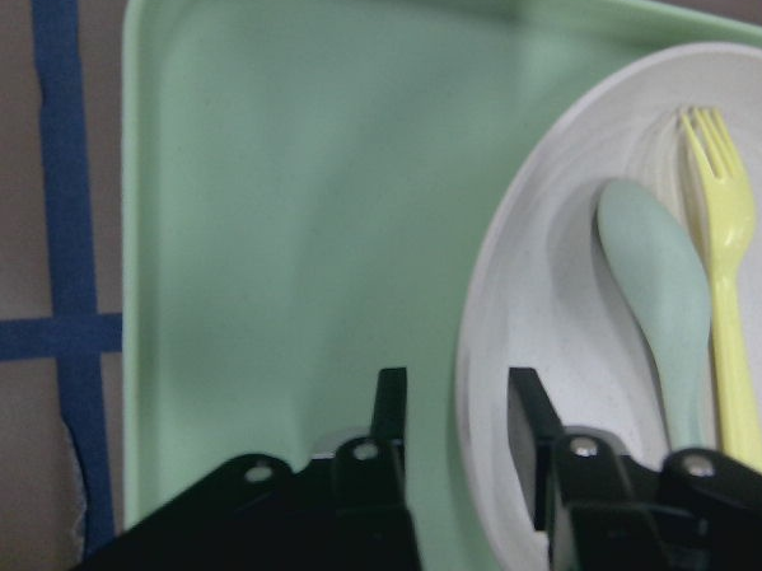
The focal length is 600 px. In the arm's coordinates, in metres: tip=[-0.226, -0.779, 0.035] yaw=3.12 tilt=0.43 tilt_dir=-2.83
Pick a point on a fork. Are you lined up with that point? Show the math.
Fork: pixel (725, 179)
Where the gripper would land: (460, 407)
Gap right in the picture ≈ 0.096 m
Gap up in the picture ≈ 0.062 m
Picture right, in the arm's axes = (cos(yaw), sin(yaw)) = (cos(3.12), sin(3.12)) = (-1.000, 0.022)
Picture up, in the arm's axes = (-sin(yaw), cos(yaw)) = (-0.022, -1.000)
Move = gap right × picture right + gap up × picture up = 0.096 × (-1.000, 0.022) + 0.062 × (-0.022, -1.000) = (-0.097, -0.060) m
Goal = tip + move = (-0.226, -0.779) + (-0.097, -0.060) = (-0.323, -0.839) m
Length of the move = √((-0.097)² + (-0.060)²) = 0.114 m
Lined up (within 0.02 m)? 0.114 ≥ 0.02, so no
